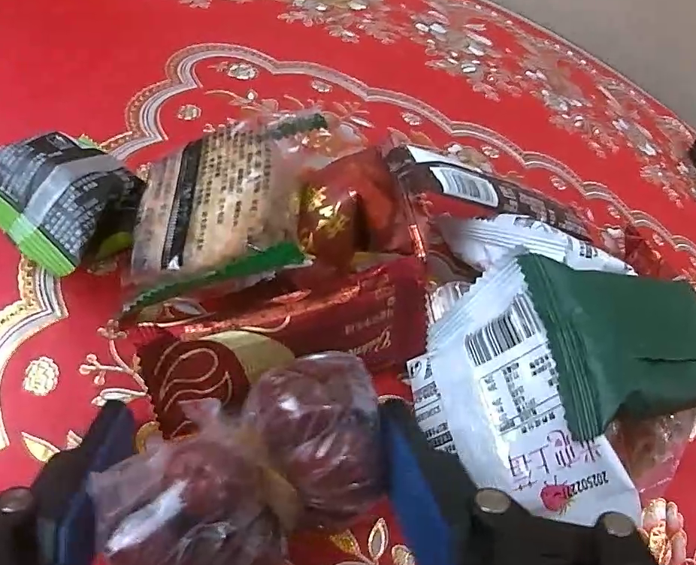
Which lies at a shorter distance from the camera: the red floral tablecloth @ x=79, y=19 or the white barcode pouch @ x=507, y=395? the white barcode pouch
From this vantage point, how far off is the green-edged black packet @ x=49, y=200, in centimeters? about 11.0 centimetres
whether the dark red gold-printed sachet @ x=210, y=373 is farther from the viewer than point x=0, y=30 no
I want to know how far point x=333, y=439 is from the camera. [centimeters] about 9.3 centimetres
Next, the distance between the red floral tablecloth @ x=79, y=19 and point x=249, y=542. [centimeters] about 29.5 centimetres
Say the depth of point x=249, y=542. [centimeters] about 7.7 centimetres
